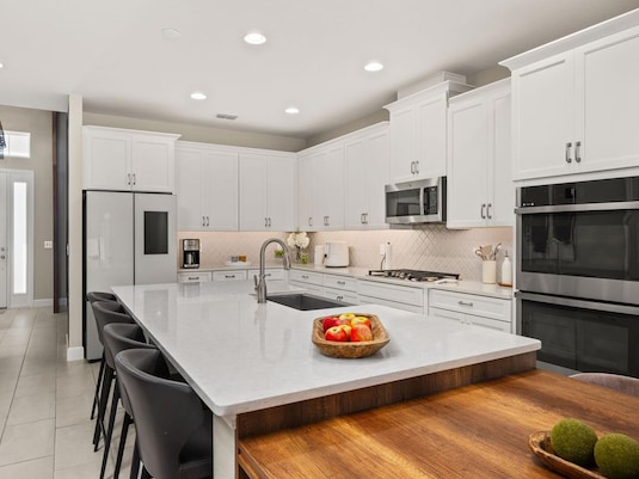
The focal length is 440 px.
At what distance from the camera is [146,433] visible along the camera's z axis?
4.55 feet

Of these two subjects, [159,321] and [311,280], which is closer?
[159,321]

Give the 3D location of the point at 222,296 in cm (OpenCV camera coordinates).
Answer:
(-68, 40, 306)

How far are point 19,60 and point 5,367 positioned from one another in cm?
291

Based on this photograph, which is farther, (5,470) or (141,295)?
(141,295)

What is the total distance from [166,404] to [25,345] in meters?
4.93

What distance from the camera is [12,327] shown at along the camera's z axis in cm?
604

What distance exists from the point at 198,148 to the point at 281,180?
1.21m

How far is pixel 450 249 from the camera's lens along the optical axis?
4.35m

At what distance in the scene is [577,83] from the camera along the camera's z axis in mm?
2697

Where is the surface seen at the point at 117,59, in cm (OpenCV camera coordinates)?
(-168, -150, 360)

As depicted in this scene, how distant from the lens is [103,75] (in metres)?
3.96

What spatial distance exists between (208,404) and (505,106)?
317cm

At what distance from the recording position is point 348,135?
17.1 feet

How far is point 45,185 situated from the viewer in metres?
7.65

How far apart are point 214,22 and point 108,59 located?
1180 millimetres

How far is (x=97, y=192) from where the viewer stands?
455 centimetres

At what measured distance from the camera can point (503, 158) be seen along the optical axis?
135 inches

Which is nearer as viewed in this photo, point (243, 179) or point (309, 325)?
point (309, 325)

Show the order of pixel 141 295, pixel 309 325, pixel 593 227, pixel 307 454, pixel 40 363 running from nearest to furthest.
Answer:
pixel 307 454
pixel 309 325
pixel 593 227
pixel 141 295
pixel 40 363

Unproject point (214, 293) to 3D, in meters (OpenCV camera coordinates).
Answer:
(-0.78, 0.40, 3.23)

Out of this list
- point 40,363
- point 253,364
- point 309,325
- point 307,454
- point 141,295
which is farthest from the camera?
point 40,363

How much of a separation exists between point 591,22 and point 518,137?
968 millimetres
